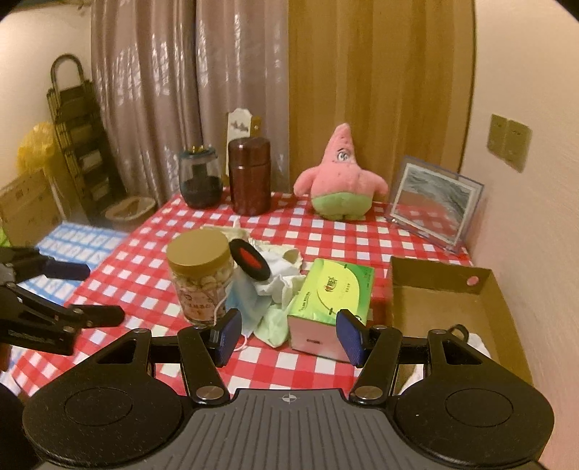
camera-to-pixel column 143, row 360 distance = 0.07 meters
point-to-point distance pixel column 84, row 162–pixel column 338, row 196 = 2.18 meters
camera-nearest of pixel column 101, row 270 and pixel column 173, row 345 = pixel column 173, row 345
